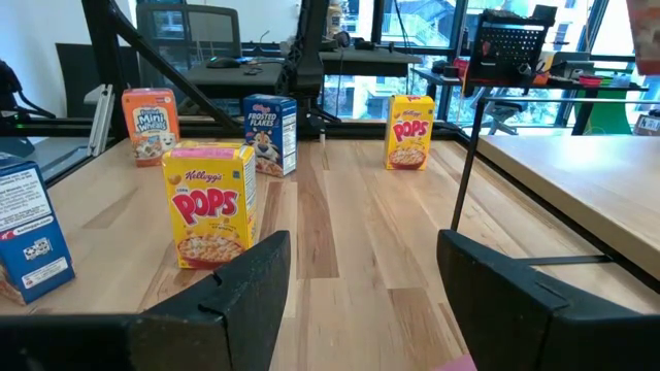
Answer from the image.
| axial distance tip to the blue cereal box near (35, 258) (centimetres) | 15.0 |
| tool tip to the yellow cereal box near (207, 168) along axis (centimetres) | 18.7 |
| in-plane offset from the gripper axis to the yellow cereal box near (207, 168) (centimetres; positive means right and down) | [-12.5, +3.4] |
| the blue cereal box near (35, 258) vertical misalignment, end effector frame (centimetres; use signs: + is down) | +10.4 |
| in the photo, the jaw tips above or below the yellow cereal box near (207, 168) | below |
